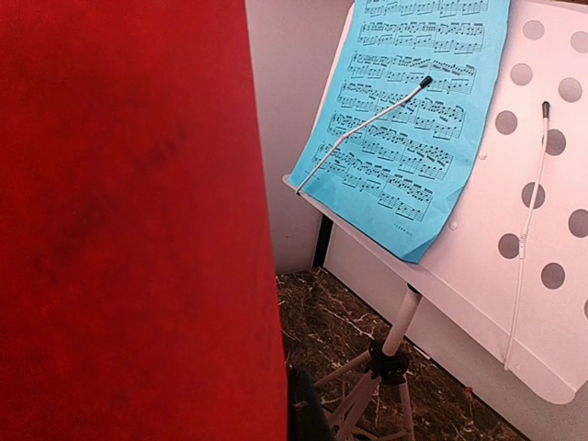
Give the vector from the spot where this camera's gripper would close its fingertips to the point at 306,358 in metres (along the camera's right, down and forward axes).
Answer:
(0.050, 0.279, 0.615)

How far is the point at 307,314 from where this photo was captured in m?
0.869

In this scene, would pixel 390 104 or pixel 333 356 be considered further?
pixel 333 356

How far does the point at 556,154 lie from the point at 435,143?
0.109 m

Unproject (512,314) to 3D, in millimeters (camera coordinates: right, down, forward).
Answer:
(173, 71, 190)

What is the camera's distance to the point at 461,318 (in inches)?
8.09

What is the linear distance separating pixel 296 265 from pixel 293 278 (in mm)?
116

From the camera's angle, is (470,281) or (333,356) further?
(333,356)

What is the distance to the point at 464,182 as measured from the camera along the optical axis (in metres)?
0.226

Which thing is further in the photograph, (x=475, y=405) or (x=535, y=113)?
(x=475, y=405)

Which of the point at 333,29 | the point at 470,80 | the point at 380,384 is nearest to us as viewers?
the point at 470,80

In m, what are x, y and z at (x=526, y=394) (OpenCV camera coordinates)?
(0.567, 0.407, 0.509)

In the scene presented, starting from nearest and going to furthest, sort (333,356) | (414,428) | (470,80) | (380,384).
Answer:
(470,80), (414,428), (380,384), (333,356)

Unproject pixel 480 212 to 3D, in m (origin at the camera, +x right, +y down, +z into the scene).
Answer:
(0.155, -0.007, 0.218)

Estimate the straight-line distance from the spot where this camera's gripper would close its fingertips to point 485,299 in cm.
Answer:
19.7

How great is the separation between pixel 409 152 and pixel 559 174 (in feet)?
0.455

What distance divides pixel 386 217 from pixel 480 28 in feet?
0.636

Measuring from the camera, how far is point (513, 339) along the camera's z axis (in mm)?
185

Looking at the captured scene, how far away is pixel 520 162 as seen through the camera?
188 mm

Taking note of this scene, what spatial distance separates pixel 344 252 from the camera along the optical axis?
1.058 meters

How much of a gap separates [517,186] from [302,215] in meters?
0.875

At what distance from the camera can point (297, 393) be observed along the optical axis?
7.6 cm

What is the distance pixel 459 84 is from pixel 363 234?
16.5 centimetres

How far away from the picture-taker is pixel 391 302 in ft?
2.887

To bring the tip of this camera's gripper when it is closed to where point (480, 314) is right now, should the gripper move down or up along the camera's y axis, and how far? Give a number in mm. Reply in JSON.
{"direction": "down", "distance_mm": 22}

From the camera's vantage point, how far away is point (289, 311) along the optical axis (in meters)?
0.868

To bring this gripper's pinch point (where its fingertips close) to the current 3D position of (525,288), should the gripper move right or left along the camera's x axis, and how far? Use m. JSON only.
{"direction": "right", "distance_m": 0.178}
